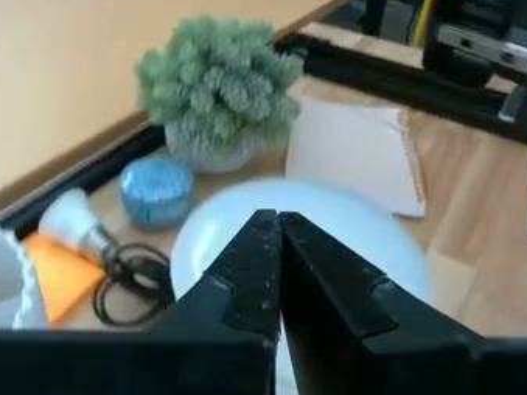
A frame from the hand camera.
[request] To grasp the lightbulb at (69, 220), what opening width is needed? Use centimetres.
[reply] 3.3 cm
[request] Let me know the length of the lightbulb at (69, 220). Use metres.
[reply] 0.054 m
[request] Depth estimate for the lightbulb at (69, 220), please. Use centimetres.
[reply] 38.0 cm
